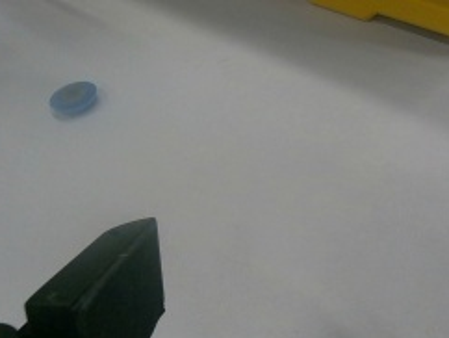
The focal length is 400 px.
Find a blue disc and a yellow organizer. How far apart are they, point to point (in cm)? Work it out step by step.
Blue disc: at (75, 97), depth ≈ 24.9 cm
Yellow organizer: at (438, 19), depth ≈ 24.2 cm
Offset in the image plane ≈ 22.8 cm
Depth offset = 24.9 - 24.2 = 0.7 cm
Distance = √(offset in the image plane² + depth offset²) = √(22.8² + 0.7²) = 22.8 cm
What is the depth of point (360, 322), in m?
0.156
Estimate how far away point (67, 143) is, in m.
0.232
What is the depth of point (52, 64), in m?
0.283
